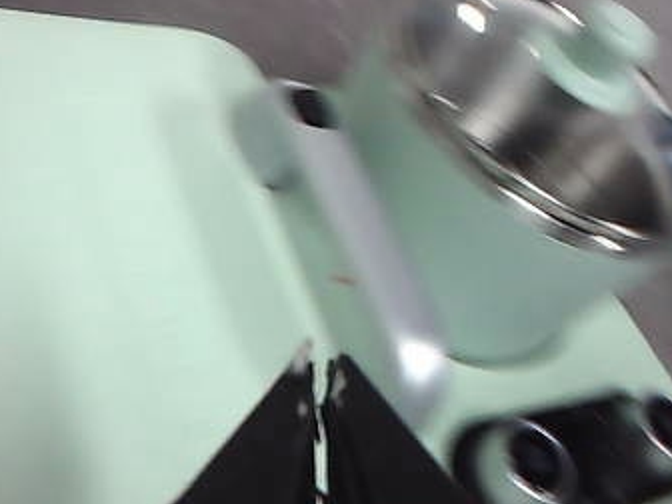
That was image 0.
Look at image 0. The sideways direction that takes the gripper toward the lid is right.
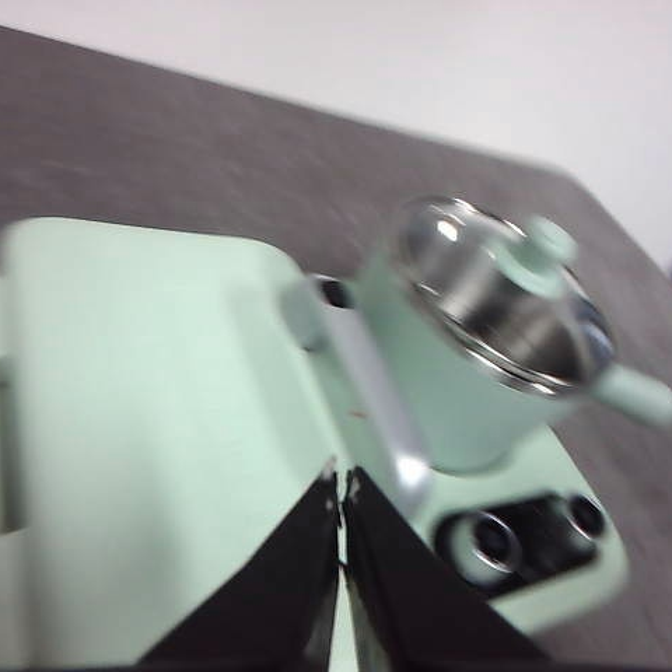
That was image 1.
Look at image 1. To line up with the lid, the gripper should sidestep right.
